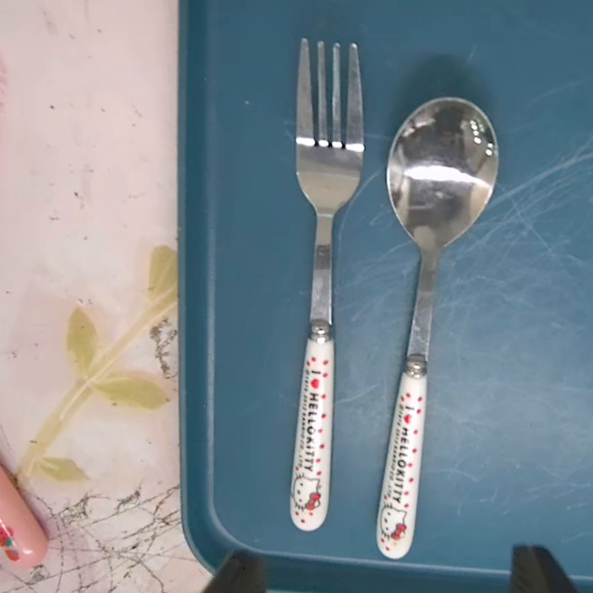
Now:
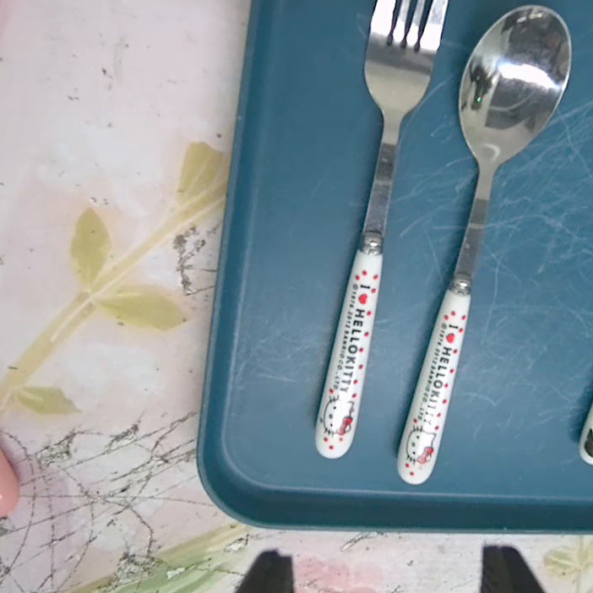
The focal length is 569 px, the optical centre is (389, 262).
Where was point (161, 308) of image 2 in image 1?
[147, 390]
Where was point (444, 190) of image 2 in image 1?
[391, 275]
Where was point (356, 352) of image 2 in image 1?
[314, 433]
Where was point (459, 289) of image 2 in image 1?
[413, 371]
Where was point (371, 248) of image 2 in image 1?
[318, 336]
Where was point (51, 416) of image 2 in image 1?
[67, 482]
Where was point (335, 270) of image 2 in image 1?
[293, 355]
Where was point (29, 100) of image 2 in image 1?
[20, 224]
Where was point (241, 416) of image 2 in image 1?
[225, 486]
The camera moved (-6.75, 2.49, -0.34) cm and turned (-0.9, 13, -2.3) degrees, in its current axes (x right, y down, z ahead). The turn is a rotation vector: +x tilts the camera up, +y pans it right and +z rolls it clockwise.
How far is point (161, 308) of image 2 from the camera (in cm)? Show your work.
Same point in image 1: (147, 390)
Lens distortion: small, but non-square pixels can throw off triangulation
Estimated depth ~ 20.9 cm
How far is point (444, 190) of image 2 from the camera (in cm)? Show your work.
Same point in image 1: (391, 275)
Lens distortion: small
With the camera's turn undone = (391, 275) rotated by (0.9, -13, 2.3) degrees = (259, 264)
Disparity in x = 259 - 444 = -185 px
Pixels from centre = 259 - 389 = -130 px
Depth = (focal length * move right - pixels from centre * move ahead) / disparity = (569 * (-6.75) - (-130) * (-0.34)) / (-185) = (-3840.75 - 44.2) / (-185) = -3884.95 / (-185) = 21.0 cm
